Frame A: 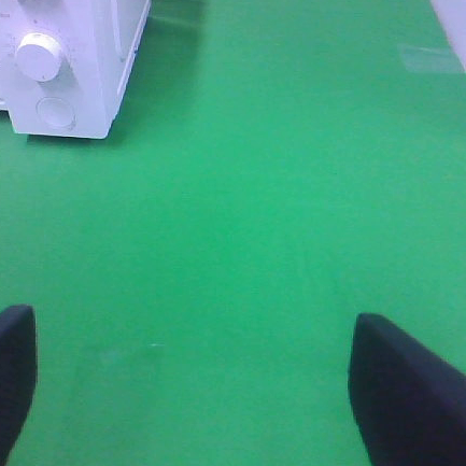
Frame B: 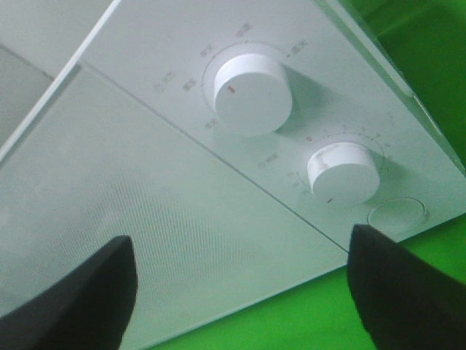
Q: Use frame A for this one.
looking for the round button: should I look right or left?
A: Left.
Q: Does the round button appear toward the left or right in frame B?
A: Right.
